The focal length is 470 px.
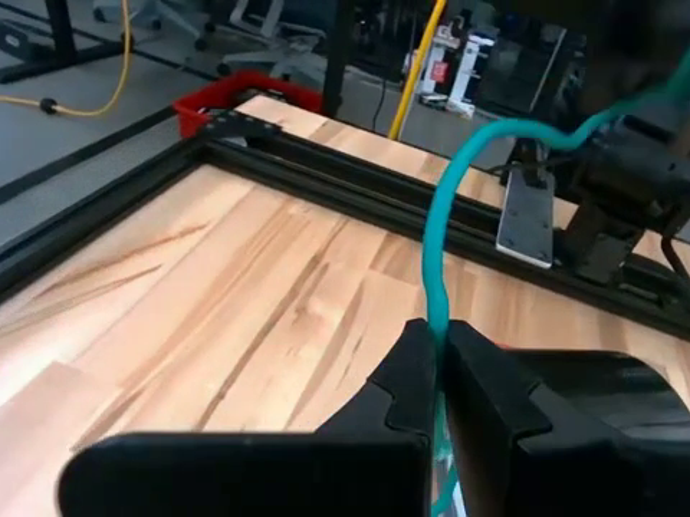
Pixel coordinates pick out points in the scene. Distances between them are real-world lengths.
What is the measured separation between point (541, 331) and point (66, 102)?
2334 mm

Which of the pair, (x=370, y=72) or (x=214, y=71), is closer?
(x=214, y=71)

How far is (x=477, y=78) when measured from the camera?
2889 millimetres

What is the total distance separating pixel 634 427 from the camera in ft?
0.55

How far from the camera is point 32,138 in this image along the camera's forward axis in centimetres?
184.5

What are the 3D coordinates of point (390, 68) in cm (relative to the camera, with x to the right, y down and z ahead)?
(30.1, -124.3, 302.7)

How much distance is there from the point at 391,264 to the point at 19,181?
1.70 metres

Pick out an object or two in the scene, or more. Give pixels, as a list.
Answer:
- teal cord (433, 323)
- teal-green cord (433, 246)

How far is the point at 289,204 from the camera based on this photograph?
0.42 metres

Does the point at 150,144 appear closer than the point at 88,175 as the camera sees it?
No

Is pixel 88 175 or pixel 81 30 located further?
pixel 81 30

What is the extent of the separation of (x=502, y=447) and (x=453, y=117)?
298.7 centimetres

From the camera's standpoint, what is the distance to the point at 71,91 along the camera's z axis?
2.20 meters

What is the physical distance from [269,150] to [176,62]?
2.56m

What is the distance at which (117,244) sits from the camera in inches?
13.50

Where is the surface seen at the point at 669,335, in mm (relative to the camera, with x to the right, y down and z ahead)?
(278, 66, 374)

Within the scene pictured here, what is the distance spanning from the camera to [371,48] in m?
3.11

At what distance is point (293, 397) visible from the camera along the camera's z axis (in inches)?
10.74
